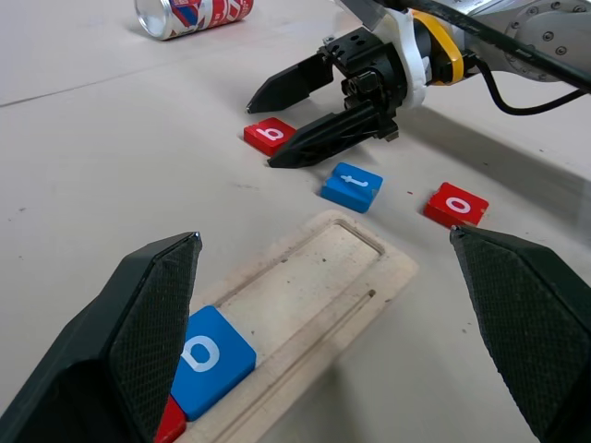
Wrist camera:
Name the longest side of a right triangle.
The hypotenuse
Would you say the surface at column 326, row 424 is behind the surface at column 570, row 354, depth-wise, from the camera's view? (yes/no)
yes
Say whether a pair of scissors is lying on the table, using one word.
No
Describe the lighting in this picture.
Bright and fairly even
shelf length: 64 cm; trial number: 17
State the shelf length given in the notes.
64 cm
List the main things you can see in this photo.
Letter blocks, wooden tray, can, robot grippers
distance from camera to the tray @ column 355, row 273? [inches]
8 inches
Tell me the distance from the camera to the surface at column 327, row 395. [inches]
6 inches
If I'm looking through this camera, how far away is the surface at column 275, row 347? [inches]
6 inches
